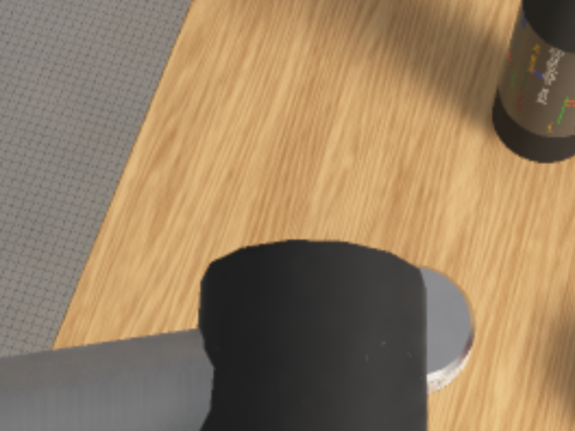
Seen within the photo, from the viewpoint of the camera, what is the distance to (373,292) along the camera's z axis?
1.055 ft

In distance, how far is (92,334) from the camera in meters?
0.951

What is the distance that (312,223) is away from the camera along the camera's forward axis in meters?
0.986

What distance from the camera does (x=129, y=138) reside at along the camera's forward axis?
1.975 meters

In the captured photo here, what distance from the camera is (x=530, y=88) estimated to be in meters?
0.927

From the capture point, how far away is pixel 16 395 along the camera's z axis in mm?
334

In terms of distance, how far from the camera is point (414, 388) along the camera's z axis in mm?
322

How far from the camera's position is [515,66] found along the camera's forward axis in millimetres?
930
